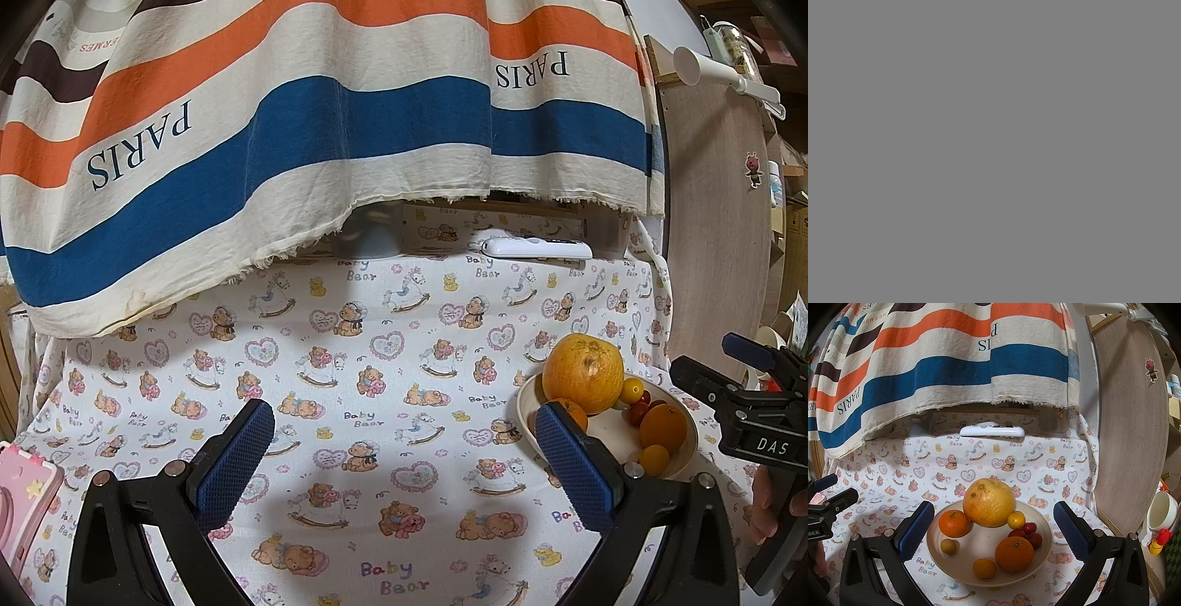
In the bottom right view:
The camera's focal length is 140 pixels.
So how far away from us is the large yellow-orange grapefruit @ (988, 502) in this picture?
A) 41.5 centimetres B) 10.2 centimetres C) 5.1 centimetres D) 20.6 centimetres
D
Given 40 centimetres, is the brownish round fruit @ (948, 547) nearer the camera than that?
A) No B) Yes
B
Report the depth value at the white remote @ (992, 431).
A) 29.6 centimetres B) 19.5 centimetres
A
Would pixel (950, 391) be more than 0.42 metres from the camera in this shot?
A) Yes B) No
B
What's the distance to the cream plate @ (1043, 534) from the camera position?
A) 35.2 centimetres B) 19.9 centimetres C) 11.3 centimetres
B
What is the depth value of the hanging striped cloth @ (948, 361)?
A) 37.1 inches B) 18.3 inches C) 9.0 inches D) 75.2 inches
C
